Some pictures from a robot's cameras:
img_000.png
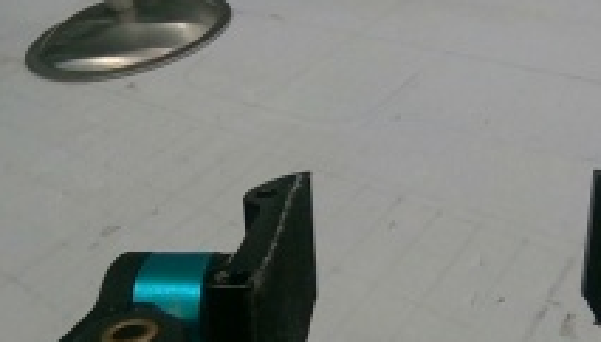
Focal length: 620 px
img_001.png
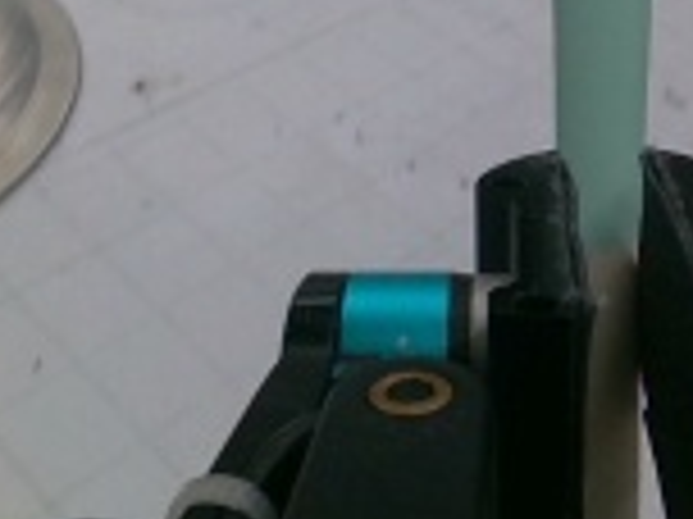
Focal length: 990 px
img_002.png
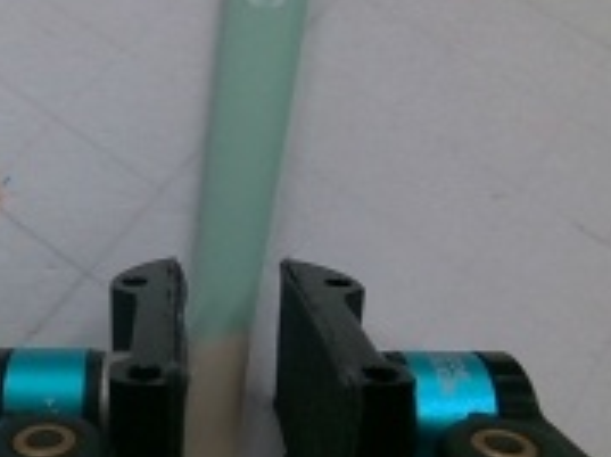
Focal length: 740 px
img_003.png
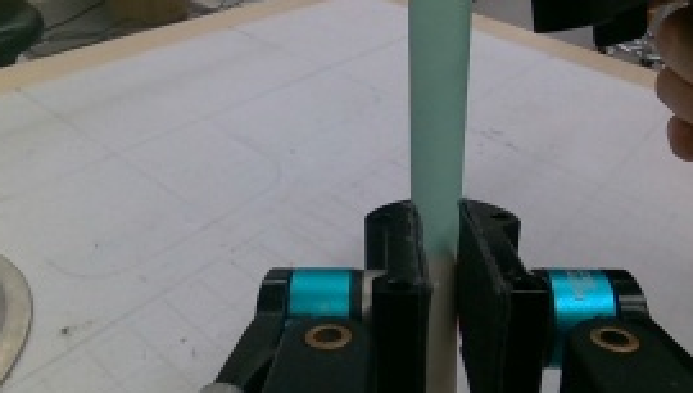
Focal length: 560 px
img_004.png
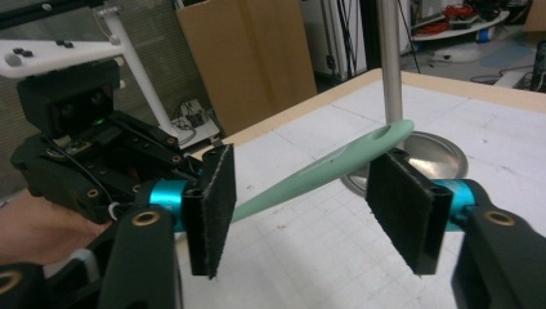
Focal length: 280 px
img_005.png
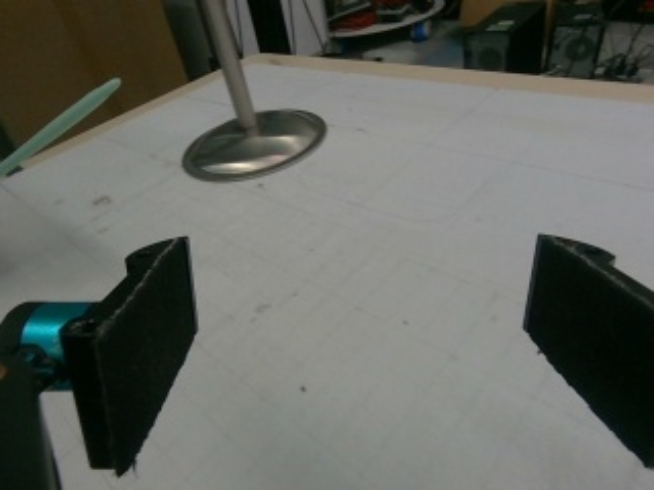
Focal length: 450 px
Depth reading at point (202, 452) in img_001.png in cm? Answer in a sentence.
It's about 20 cm away.
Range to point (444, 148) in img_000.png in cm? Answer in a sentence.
The depth is 29 cm.
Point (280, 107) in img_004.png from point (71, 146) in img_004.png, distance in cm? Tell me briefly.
Around 177 cm.
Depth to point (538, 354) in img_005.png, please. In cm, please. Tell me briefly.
Roughly 21 cm.
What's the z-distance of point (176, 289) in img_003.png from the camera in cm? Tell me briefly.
28 cm from the camera.
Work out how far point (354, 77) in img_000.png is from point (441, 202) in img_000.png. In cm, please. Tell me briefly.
About 13 cm.
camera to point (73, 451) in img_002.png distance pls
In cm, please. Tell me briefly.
Close to 6 cm.
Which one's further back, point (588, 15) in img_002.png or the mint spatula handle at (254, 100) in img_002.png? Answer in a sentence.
The farther one is point (588, 15) in img_002.png.
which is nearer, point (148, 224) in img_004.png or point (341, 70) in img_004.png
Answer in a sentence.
Point (148, 224) in img_004.png is nearer the lens.
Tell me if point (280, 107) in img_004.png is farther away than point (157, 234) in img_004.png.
Yes.
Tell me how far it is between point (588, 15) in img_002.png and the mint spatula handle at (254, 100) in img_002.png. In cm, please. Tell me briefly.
Just about 7 cm.
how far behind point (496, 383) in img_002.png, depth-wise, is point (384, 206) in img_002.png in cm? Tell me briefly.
by 5 cm
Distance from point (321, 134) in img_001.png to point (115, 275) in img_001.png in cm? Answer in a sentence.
My estimate is 6 cm.
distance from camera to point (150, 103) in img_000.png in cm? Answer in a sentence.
It's roughly 38 cm from the lens.
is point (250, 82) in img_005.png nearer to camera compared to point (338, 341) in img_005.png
No.
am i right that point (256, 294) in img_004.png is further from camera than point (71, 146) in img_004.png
Yes.
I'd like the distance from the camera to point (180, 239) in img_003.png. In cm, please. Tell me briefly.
Somewhere near 31 cm.
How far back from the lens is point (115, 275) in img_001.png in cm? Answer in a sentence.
It's 22 cm away.
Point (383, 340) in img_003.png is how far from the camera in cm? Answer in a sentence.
It's roughly 8 cm from the lens.
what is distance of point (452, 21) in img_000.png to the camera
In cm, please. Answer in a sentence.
The camera is 40 cm from point (452, 21) in img_000.png.
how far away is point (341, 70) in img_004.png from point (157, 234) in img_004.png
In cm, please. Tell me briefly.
roughly 208 cm
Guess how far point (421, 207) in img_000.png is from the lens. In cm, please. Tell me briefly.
Maybe 26 cm.
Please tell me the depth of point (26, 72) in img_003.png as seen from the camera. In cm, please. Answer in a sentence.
I'd say 46 cm.
